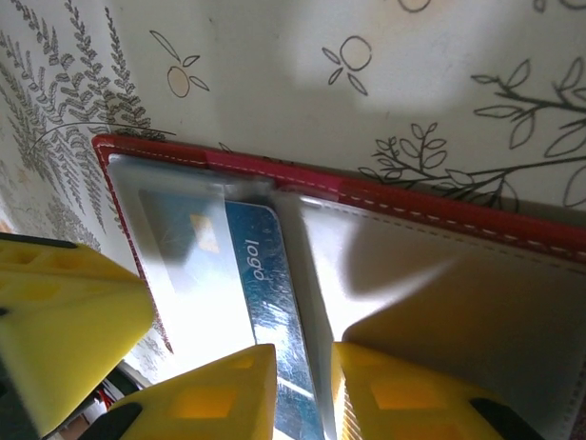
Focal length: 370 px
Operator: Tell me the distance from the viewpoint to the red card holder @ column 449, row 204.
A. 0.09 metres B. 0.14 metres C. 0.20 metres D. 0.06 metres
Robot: D. 0.06 metres
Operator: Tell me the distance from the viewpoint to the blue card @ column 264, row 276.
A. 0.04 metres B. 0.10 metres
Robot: B. 0.10 metres
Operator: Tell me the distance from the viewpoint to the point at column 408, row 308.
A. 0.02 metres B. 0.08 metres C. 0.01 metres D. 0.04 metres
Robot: B. 0.08 metres
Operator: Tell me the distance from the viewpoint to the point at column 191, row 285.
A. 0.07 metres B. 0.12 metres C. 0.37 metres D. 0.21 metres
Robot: B. 0.12 metres
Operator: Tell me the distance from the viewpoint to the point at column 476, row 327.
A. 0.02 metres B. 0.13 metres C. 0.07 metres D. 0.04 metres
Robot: C. 0.07 metres
